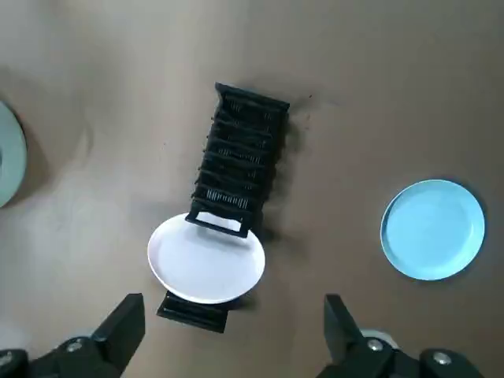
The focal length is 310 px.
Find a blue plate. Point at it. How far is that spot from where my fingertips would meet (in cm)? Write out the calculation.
Where the fingertips would meet: pixel (236, 297), depth ~ 15.6 cm
Blue plate: pixel (433, 222), depth ~ 55.4 cm
Forward = object depth - fingertip depth = 55.4 - 15.6 = 39.8 cm
Right of the fingertips ~ 33.9 cm
Down from the fingertips ~ 0.4 cm
Straight-line distance = sqrt(forward**2 + right**2 + down**2) = sqrt(39.8**2 + 33.9**2 + 0.4**2) = 52.3 cm
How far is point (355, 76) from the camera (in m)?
0.531
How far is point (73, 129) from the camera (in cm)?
56.0
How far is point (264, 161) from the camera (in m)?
0.521
